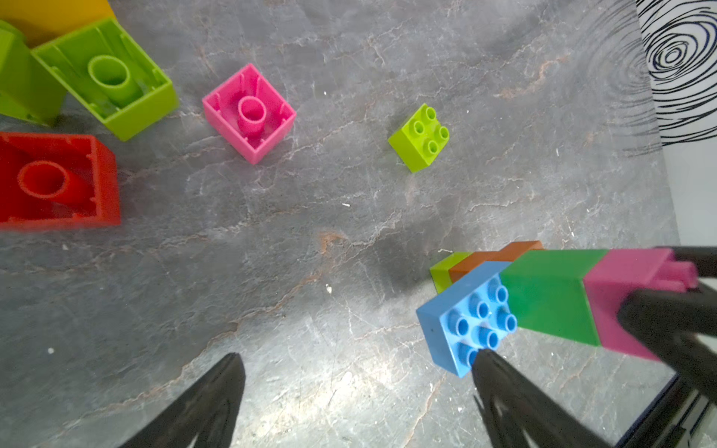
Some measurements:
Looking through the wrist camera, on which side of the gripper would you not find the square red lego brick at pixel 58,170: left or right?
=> right
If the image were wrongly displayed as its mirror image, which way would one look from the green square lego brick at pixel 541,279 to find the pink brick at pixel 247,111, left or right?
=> right
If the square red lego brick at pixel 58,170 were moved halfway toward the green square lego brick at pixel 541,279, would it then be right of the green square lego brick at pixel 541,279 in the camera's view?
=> no
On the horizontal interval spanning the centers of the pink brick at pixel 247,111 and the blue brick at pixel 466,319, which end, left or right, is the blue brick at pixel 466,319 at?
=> right
